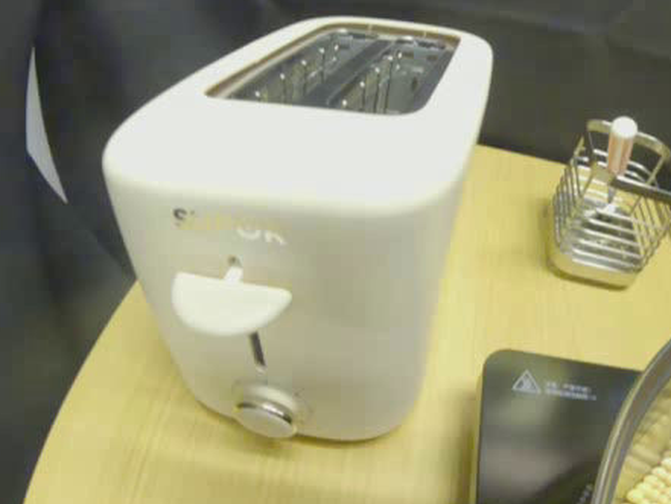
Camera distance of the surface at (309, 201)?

0.133 meters

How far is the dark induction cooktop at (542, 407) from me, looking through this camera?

0.205 meters

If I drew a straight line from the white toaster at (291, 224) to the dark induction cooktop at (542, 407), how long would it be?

0.159 meters

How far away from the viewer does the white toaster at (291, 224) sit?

0.136 meters

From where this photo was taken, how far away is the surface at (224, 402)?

0.233 meters

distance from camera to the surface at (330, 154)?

0.138 meters

